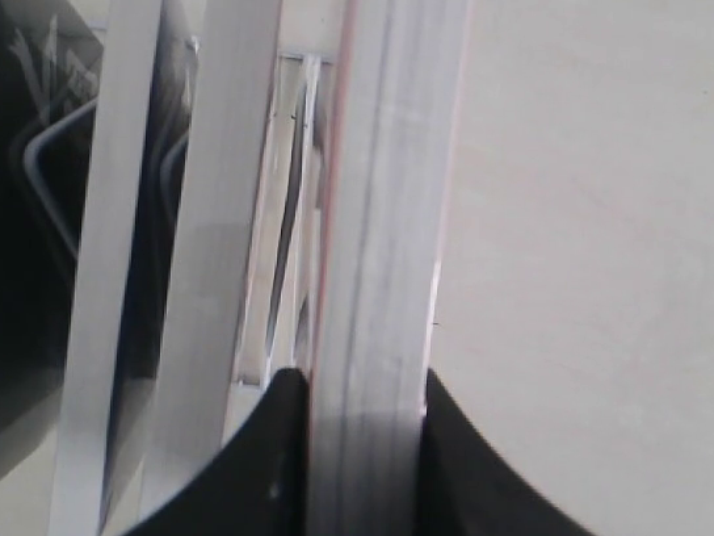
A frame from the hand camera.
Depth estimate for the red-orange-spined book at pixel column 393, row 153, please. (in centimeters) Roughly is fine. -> It's 8 centimeters away.
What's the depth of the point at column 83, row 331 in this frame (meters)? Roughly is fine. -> The depth is 0.16 meters.
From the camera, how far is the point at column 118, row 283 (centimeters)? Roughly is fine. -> Its depth is about 16 centimeters.
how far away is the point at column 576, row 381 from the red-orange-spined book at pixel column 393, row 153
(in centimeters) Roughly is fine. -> Looks like 33 centimeters.
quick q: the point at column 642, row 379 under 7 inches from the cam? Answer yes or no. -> No.
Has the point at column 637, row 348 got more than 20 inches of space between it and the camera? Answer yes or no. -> No.
